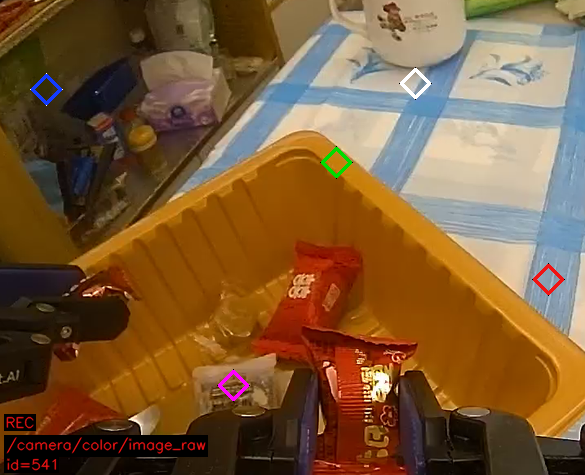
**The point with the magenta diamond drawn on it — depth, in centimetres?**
I'd say 28.0 cm.

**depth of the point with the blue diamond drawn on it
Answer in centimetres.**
I'd estimate 111.9 cm.

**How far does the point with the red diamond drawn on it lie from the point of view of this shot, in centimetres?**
30.1 cm.

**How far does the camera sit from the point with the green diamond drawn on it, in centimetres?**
Approximately 30.7 cm.

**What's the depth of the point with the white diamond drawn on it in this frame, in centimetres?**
45.7 cm or so.

